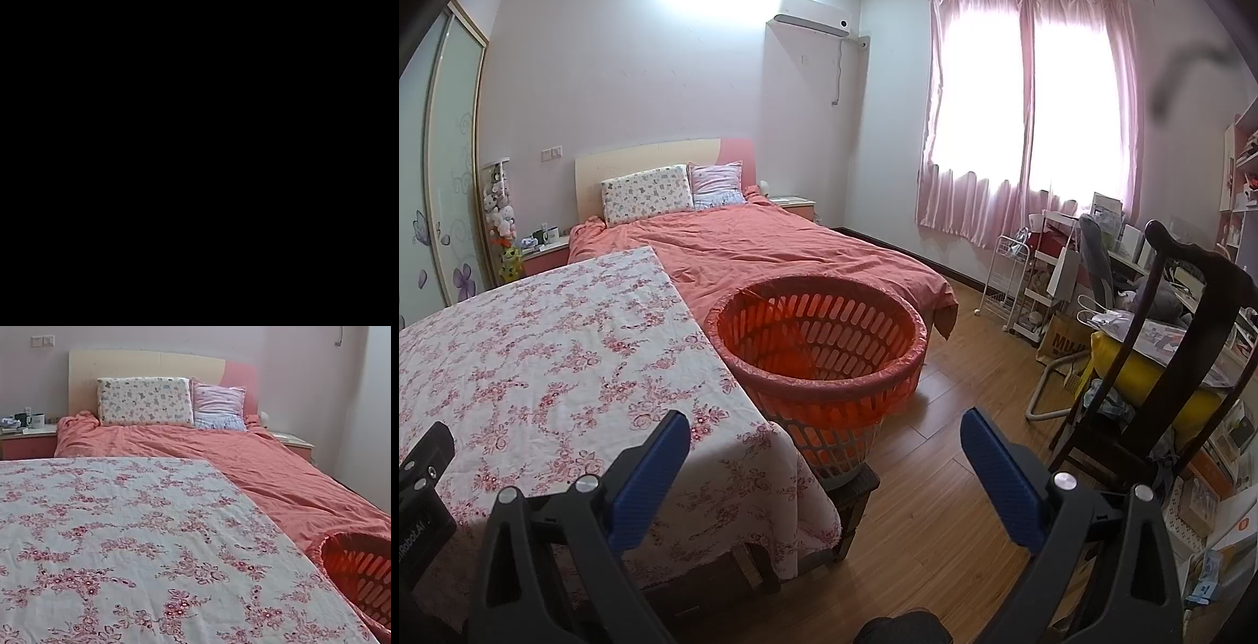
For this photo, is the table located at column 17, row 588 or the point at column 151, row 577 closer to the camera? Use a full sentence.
Out of the table located at column 17, row 588 and the point at column 151, row 577, closest to the camera is the table located at column 17, row 588.
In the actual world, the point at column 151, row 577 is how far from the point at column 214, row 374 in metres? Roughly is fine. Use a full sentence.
The actual distance between the point at column 151, row 577 and the point at column 214, row 374 is close to 2.5 m.
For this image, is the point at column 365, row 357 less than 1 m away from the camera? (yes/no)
No.
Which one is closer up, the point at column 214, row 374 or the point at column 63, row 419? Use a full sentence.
When the point at column 214, row 374 and the point at column 63, row 419 are compared by distance to the camera, the closer is the point at column 63, row 419.
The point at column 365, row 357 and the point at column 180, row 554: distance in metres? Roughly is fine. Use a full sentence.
From the point at column 365, row 357 to the point at column 180, row 554 it is 3.4 m.
